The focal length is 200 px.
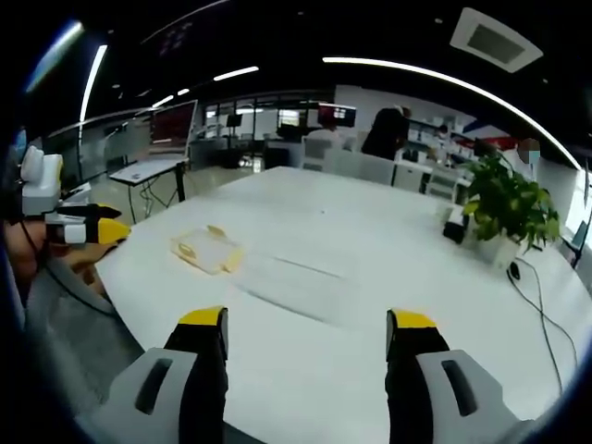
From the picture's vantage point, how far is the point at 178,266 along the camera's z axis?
0.339m

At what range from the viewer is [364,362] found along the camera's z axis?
8.09 inches

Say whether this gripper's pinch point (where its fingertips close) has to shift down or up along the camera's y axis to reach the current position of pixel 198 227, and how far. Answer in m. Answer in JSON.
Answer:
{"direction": "up", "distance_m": 0.050}

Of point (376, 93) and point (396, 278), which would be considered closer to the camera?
point (396, 278)

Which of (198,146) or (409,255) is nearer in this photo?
(409,255)

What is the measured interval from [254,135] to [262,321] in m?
5.641

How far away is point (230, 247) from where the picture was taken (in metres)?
0.420

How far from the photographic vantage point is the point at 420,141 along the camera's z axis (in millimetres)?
4304

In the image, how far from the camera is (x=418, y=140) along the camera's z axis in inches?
169.89

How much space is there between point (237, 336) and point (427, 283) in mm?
373

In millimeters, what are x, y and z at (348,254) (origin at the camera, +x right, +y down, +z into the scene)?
(98, 66, 428)

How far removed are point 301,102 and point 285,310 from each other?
563.0 centimetres

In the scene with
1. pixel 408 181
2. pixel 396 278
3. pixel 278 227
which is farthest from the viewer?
pixel 408 181

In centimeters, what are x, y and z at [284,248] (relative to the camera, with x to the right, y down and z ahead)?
(-4.4, 5.2, 43.6)

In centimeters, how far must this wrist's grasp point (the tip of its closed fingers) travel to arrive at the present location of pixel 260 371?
15.3

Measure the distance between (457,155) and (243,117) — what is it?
5990 mm

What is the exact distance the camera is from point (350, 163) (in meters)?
1.166

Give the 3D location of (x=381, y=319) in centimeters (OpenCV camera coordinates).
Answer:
(12.3, 15.1, 27.1)

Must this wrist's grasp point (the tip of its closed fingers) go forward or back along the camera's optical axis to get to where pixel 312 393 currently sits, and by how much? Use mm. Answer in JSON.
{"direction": "forward", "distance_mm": 39}

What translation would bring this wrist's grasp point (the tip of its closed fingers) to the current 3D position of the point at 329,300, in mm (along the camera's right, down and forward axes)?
(31, 69, 181)

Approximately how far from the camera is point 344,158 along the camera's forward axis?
3.850ft

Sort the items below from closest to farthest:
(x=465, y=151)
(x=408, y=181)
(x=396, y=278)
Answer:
(x=396, y=278) < (x=408, y=181) < (x=465, y=151)

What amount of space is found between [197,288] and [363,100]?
568.6 cm

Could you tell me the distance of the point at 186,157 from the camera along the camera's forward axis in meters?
0.632

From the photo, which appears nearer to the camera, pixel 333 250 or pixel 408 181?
pixel 333 250

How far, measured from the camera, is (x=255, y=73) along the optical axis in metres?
4.311

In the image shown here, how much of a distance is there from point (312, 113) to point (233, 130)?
7.342ft
